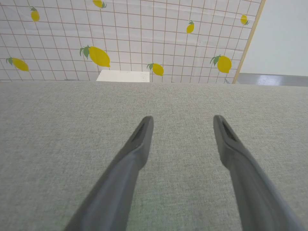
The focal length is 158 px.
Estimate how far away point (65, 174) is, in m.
0.125
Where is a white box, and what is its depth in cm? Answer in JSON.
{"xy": [123, 76], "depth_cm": 70.4}
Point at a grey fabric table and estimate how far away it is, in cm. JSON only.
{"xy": [177, 102], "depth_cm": 22.1}
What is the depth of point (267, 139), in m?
0.176
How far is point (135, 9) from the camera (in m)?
0.592
